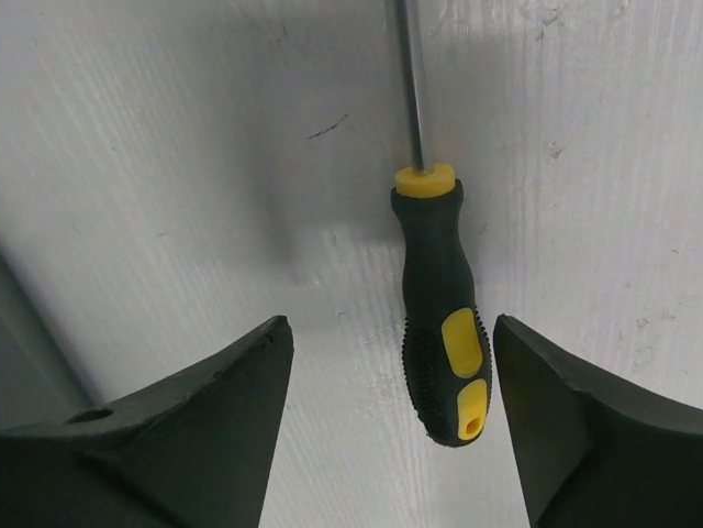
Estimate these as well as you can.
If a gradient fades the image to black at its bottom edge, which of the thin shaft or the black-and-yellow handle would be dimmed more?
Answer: the black-and-yellow handle
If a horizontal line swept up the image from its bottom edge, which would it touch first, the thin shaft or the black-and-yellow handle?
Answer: the black-and-yellow handle
